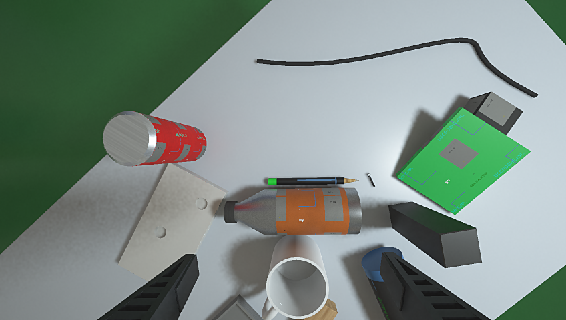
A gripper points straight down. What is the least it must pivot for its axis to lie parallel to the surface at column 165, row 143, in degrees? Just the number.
0

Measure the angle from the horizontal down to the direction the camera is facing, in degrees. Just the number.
87

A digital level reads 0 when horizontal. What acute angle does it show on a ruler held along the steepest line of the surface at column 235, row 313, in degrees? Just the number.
0

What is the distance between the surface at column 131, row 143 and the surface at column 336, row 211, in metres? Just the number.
0.232

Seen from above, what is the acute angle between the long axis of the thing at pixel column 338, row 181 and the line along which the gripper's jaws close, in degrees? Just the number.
0

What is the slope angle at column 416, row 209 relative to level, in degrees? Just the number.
90

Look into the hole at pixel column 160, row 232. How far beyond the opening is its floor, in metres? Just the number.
0.008

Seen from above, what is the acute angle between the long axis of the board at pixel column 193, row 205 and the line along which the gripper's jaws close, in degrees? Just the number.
61

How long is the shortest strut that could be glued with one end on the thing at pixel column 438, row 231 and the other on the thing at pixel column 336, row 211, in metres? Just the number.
0.056

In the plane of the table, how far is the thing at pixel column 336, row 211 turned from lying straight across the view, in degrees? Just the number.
2

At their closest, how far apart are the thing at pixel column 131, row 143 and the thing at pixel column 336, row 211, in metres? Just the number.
0.077

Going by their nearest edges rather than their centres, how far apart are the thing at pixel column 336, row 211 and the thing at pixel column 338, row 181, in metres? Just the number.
0.009

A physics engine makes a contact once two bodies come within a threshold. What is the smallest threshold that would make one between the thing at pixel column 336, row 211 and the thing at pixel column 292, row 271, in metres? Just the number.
0.010

